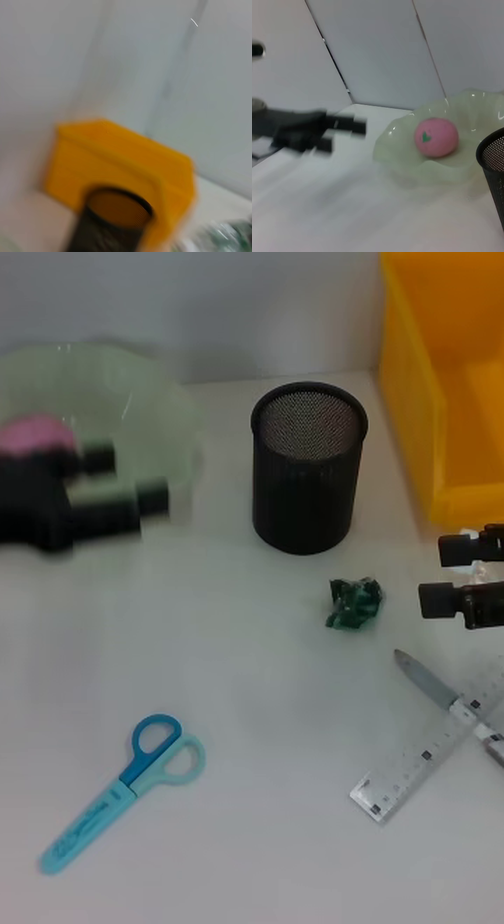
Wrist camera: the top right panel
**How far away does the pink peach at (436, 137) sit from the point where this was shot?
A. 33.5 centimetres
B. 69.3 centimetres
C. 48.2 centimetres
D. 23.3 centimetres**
C. 48.2 centimetres

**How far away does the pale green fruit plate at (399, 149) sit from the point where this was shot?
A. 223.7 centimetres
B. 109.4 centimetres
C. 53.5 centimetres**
C. 53.5 centimetres

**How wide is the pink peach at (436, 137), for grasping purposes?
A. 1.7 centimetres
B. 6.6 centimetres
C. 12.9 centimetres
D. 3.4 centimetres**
B. 6.6 centimetres

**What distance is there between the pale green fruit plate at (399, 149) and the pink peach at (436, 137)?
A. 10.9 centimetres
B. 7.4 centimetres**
B. 7.4 centimetres

